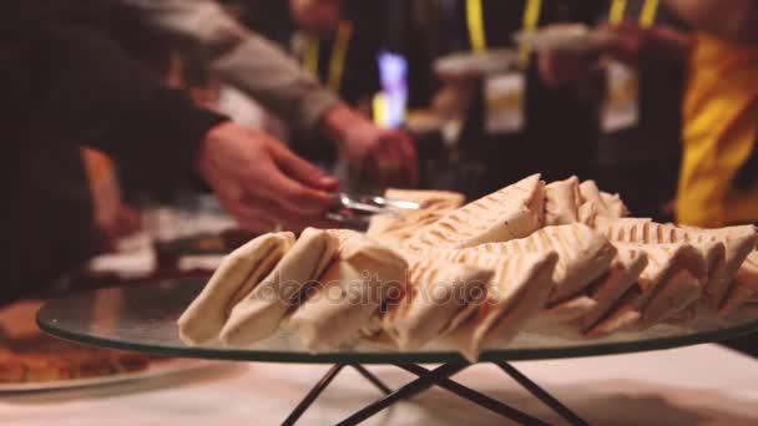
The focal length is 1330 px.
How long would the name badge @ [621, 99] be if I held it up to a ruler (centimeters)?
approx. 11.3 cm
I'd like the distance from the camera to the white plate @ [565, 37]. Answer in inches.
approx. 93.2 in
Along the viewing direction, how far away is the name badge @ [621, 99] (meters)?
approx. 2.305 m
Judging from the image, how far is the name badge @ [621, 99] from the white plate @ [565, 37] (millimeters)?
approx. 157 mm
